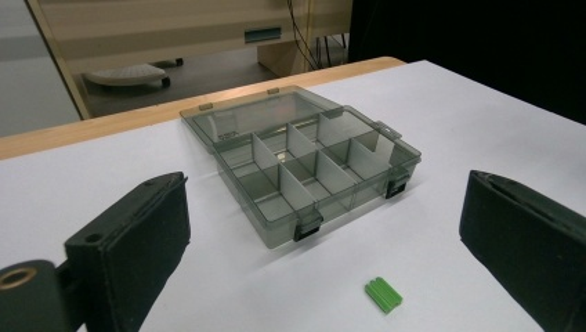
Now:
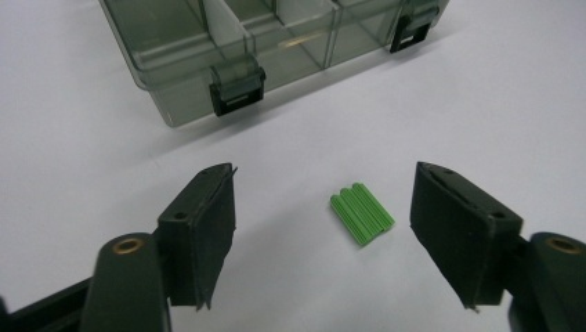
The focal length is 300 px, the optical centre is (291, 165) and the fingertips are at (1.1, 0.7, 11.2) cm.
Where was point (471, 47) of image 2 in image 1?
[433, 192]
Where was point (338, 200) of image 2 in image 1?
[369, 287]
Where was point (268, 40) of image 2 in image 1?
[325, 202]
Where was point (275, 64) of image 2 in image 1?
[323, 211]
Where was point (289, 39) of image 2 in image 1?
[335, 201]
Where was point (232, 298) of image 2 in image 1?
out of view
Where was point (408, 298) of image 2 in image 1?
out of view
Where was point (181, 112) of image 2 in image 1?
[277, 240]
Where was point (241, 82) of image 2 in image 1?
[311, 223]
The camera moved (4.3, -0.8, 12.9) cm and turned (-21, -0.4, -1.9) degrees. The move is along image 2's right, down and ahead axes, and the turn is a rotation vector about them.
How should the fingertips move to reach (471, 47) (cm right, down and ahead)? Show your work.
Same point in image 1: (433, 192)
Lens distortion: small
Corrected for the turn = (433, 192) rotated by (21, 0.4, 1.9) degrees = (441, 85)
Shift in y = 85 - 47 = 38 px
Pixels from centre = 85 - 165 = -80 px
Depth = (focal length × move down - pixels from centre × move ahead) / shift = (300 × (-0.8) - (-80) × 12.9) / 38 = (-240 - (-1032)) / 38 = 792 / 38 = 20.8 cm
Right of the camera = (x - centre x) × depth / focal length = (471 - 291) × 20.8 / 300 = 12.5 cm
Down from the camera = (y - centre y) × depth / focal length = (47 - 165) × 20.8 / 300 = -8.2 cm
Offset = (right, down, depth) - fingertips = (12.5, -8.2, 20.8) - (1.1, 0.7, 11.2) = (11.4, -8.9, 9.6) cm
Between the fingers? no
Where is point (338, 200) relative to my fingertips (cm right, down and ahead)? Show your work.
Same point in image 1: (369, 287)
Lens distortion: small, but the parallax is too slight for a reliable depth
Estimated depth ≈ 13.8 cm
Right of the camera = (x - centre x) × depth / focal length = (338 - 291) × 13.8 / 300 = 2.2 cm
Down from the camera = (y - centre y) × depth / focal length = (200 - 165) × 13.8 / 300 = 1.6 cm
Offset = (right, down, depth) - fingertips = (2.2, 1.6, 13.8) - (1.1, 0.7, 11.2) = (1.1, 0.9, 2.6) cm
Between the fingers? no
